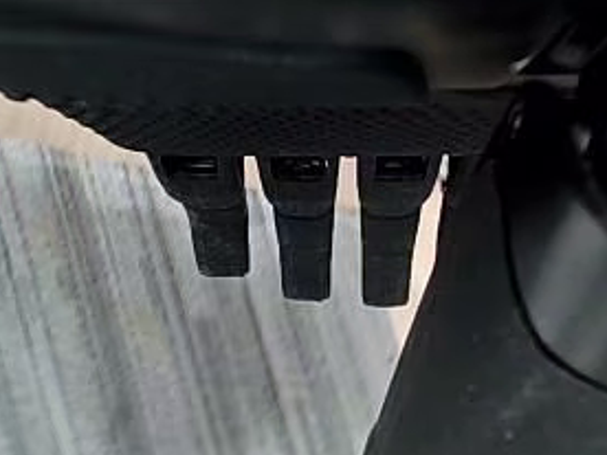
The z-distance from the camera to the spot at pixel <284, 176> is one hundred twenty-five millimetres.
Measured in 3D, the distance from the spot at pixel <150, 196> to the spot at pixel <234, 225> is four hundred ninety-two millimetres.
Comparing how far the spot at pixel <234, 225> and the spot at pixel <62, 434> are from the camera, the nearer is the spot at pixel <234, 225>.
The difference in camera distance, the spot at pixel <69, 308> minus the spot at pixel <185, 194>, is four hundred fifty-three millimetres.
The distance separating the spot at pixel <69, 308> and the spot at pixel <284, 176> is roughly five hundred nine millimetres.
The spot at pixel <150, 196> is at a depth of six hundred thirty-five millimetres.
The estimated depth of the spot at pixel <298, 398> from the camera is six hundred forty-one millimetres.
